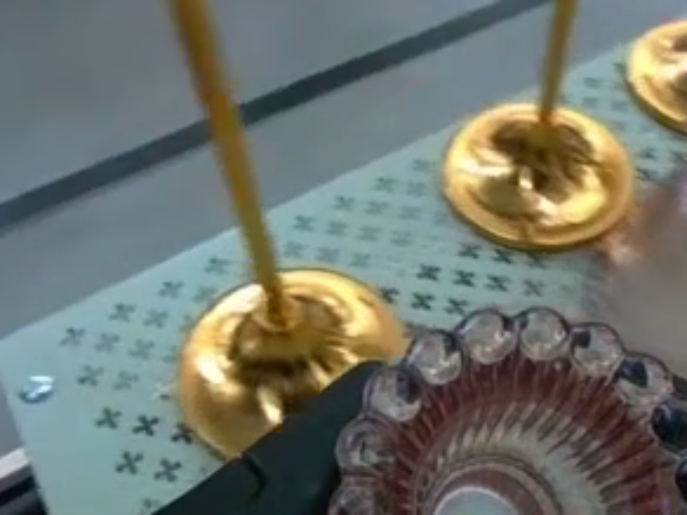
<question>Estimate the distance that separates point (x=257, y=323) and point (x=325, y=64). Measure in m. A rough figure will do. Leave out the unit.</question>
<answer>1.7</answer>
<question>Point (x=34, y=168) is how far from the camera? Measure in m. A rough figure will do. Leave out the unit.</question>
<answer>1.7</answer>
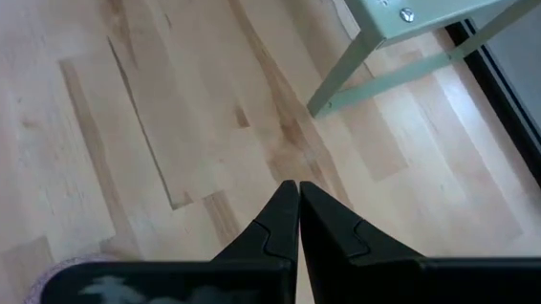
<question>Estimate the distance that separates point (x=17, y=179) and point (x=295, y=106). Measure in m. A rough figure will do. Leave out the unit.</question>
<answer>0.2</answer>
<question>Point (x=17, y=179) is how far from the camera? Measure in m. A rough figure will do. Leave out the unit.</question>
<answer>0.2</answer>
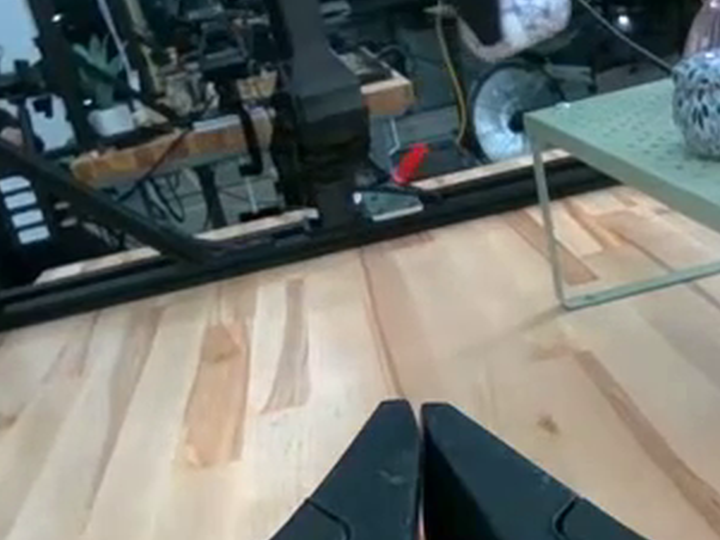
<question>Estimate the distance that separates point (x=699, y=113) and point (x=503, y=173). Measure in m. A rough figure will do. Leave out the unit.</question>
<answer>0.5</answer>
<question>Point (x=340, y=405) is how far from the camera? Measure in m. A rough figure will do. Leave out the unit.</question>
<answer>0.5</answer>
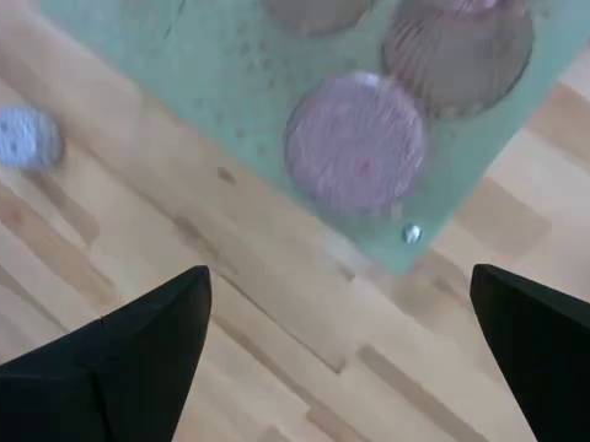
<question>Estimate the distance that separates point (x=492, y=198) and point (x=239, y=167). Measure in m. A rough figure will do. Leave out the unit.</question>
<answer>0.2</answer>
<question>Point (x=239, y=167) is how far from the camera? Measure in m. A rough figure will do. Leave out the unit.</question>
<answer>0.4</answer>
